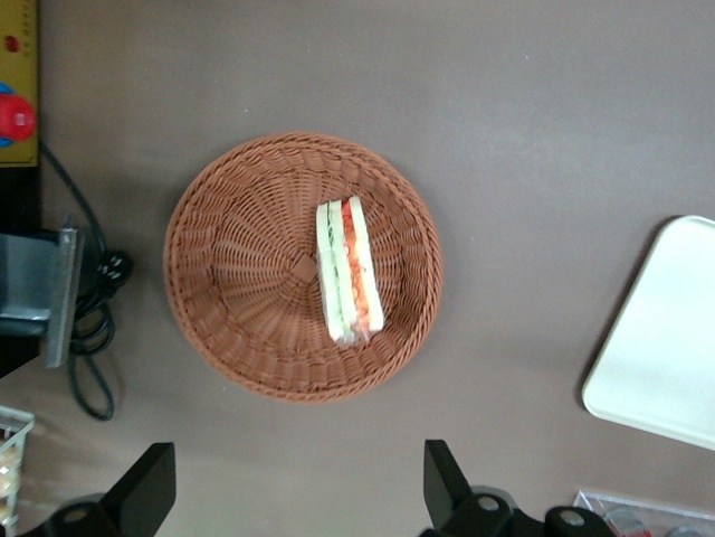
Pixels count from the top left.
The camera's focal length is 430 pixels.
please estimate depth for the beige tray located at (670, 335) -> 52 cm.
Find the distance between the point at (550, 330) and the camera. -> 52 cm.
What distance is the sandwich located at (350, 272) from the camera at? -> 41 cm.
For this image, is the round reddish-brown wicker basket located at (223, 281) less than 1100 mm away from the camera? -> Yes.
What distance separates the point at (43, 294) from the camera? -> 43 cm.
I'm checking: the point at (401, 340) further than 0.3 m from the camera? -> Yes.
